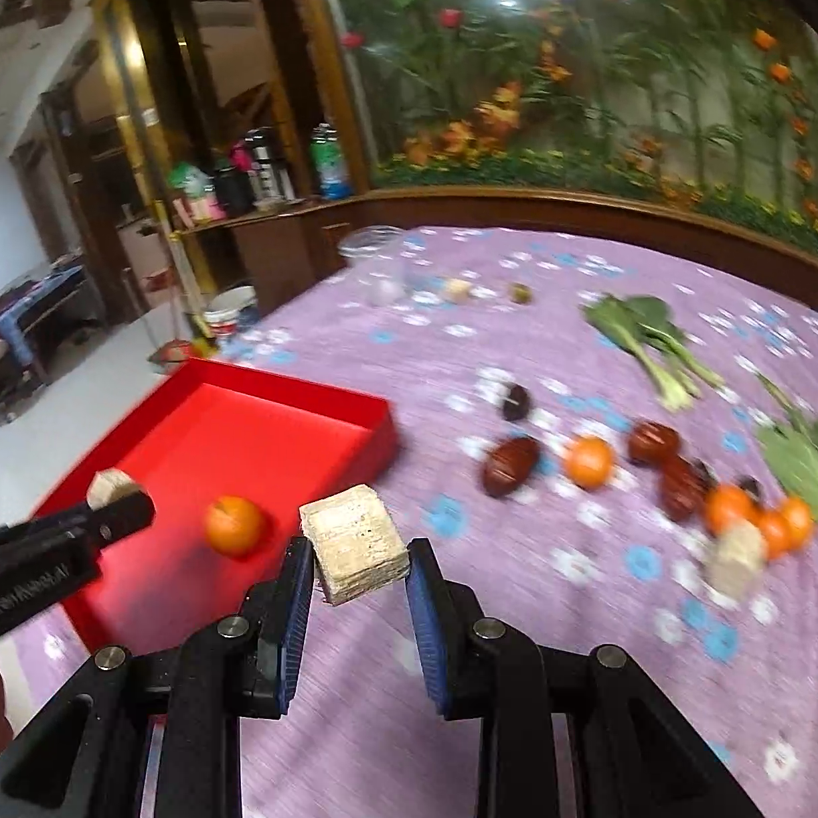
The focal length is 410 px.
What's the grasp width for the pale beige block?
Approximately 2.3 centimetres.
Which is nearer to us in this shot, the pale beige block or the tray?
The nearer one is the pale beige block.
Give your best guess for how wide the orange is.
3.6 centimetres
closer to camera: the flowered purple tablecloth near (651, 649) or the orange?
The nearer one is the flowered purple tablecloth.
